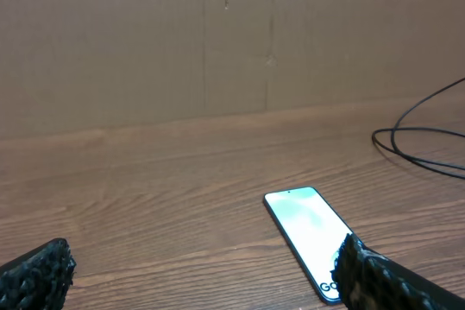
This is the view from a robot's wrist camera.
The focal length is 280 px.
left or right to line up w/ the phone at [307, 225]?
right
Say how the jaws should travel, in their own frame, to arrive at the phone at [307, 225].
right by 0.114 m / down by 0.143 m / forward by 0.184 m
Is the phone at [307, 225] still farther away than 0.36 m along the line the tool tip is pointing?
no
